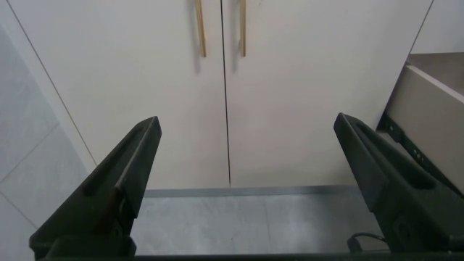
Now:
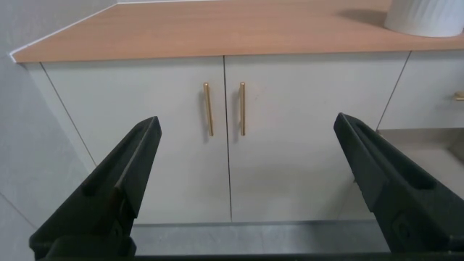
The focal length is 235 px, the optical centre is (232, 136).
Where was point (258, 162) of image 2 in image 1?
[261, 102]
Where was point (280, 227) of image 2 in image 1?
[285, 196]
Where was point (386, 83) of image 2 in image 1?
out of view
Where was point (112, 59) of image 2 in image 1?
out of view
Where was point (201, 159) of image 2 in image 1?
[192, 97]
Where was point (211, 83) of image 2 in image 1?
out of view
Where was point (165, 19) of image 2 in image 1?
out of view
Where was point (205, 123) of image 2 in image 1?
[197, 42]
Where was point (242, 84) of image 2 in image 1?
out of view
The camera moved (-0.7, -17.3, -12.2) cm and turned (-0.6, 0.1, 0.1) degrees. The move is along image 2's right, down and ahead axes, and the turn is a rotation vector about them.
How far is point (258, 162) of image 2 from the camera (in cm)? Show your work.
Match in image 1: (261, 102)
Lens distortion: small
With the camera's turn undone = (261, 102) rotated by (0.6, -0.1, -0.1) degrees = (261, 99)
Parallax in y = 99 − 162 = -63 px
Pixels from centre = 99 − 136 = -37 px
Depth = (focal length × move down − pixels from centre × move ahead) / parallax = (235 × (-17.3) − (-37) × (-12.2)) / (-63) = (-4065.5 − 451.4) / (-63) = -4516.9 / (-63) = 71.7 cm
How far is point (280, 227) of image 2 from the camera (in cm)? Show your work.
Match in image 1: (285, 196)
Lens distortion: small
With the camera's turn undone = (285, 196) rotated by (0.6, -0.1, -0.1) degrees = (285, 193)
Parallax in y = 193 − 227 = -34 px
Pixels from centre = 193 − 136 = 57 px
Depth = (focal length × move down − pixels from centre × move ahead) / parallax = (235 × (-17.3) − 57 × (-12.2)) / (-34) = (-4065.5 − (-695.4)) / (-34) = -3370.1 / (-34) = 99.1 cm
